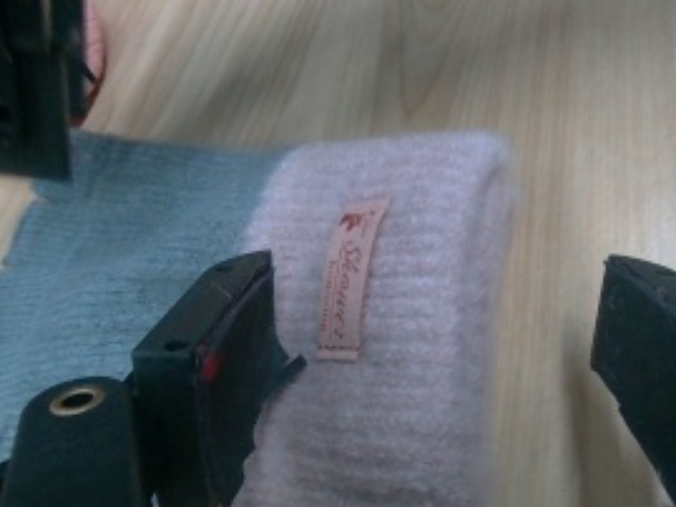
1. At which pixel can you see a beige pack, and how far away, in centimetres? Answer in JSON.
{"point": null, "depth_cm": null}
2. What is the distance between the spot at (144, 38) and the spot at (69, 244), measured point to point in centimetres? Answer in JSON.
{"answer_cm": 11.0}
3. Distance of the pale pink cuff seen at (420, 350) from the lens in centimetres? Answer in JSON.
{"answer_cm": 9.4}
